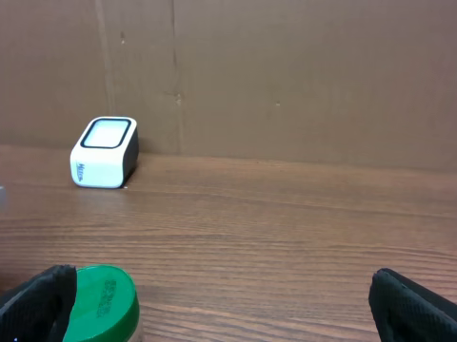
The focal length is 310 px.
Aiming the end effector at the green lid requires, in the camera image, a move down.
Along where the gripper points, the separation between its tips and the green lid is 2.1 in.
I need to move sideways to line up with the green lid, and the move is 2.7 in left.
